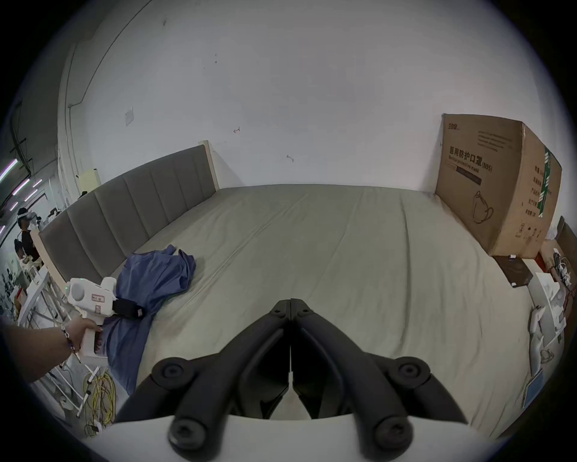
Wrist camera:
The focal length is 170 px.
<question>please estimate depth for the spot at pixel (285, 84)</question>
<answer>about 720 millimeters</answer>
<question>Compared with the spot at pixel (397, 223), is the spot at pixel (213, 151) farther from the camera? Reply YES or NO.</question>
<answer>YES</answer>
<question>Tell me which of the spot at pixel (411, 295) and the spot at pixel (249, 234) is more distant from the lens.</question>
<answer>the spot at pixel (249, 234)</answer>
